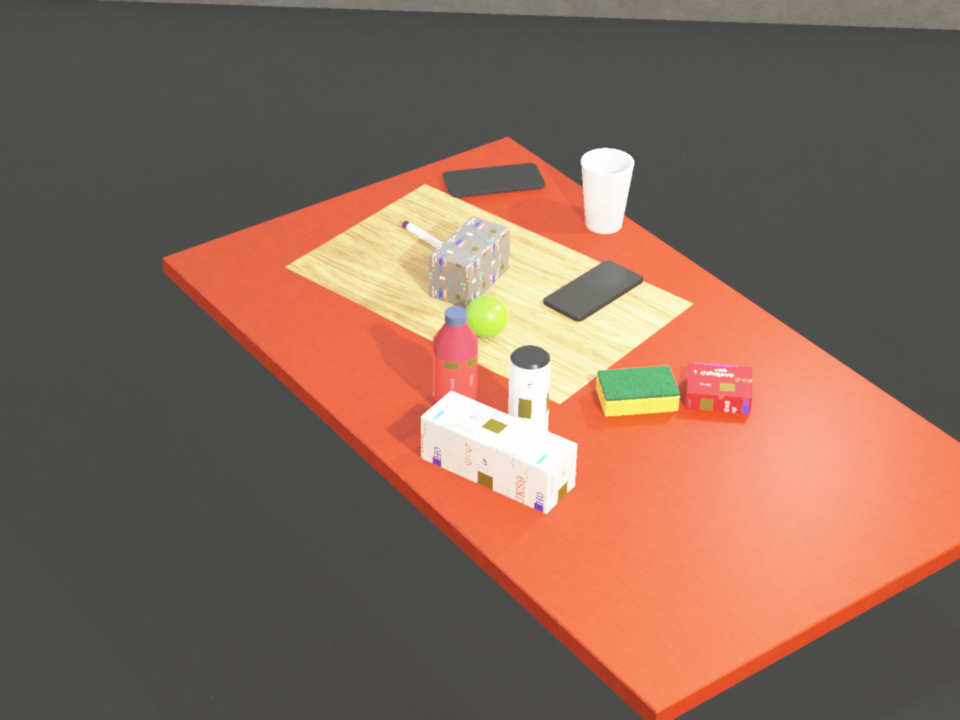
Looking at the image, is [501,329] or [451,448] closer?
[451,448]

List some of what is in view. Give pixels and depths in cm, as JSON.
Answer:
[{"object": "cup", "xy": [605, 188], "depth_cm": 297.8}, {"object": "box", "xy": [719, 388], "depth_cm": 266.7}]

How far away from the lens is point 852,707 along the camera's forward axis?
3.476 meters

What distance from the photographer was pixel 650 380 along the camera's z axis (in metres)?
2.673

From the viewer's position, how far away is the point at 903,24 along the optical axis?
567.5 cm

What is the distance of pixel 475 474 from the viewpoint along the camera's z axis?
2.531 metres

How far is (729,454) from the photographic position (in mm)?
2595

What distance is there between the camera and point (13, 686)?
3485 mm

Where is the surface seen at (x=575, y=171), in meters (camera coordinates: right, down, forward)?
(0.244, -0.481, 4.984)

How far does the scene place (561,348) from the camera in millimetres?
2785

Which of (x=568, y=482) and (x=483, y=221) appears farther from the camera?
(x=483, y=221)

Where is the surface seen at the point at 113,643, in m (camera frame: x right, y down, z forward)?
(-0.672, 0.519, 3.577)

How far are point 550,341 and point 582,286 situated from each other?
0.461 feet

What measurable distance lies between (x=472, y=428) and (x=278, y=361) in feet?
1.211

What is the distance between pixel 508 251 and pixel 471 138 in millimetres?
2227

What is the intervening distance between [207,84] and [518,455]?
121.71 inches

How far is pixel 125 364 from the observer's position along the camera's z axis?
4.278 m

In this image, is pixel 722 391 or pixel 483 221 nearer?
pixel 722 391
